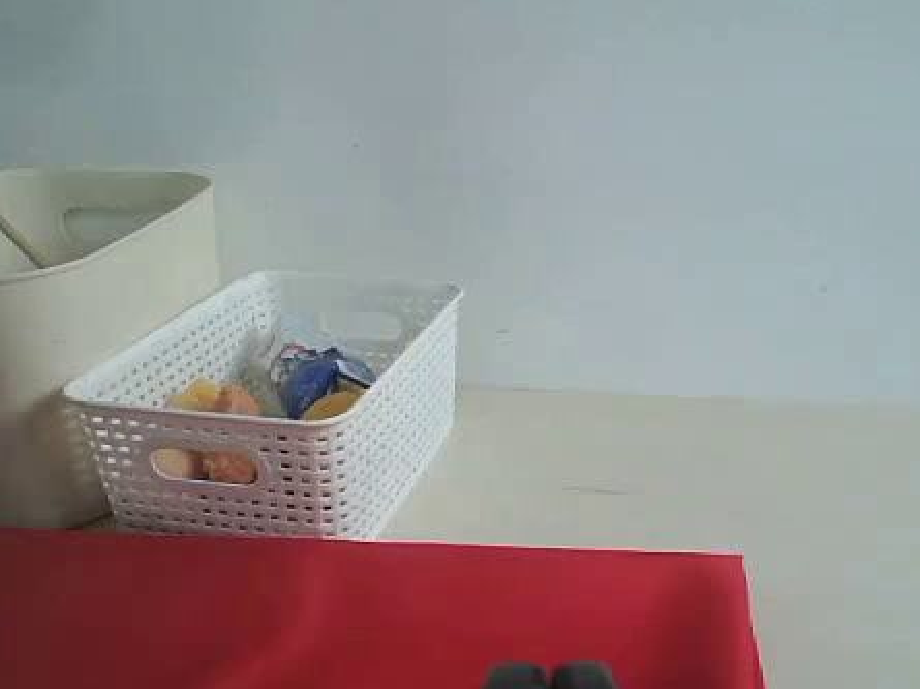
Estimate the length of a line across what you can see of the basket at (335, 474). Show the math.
Real size ≈ 21.7 cm
Opposite edges: (66, 396), (451, 410)
Apparent size = √((451 − 66)² + (410 − 396)²) = 385 px
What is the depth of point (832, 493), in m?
0.578
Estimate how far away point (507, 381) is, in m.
0.712
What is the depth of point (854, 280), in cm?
63.4
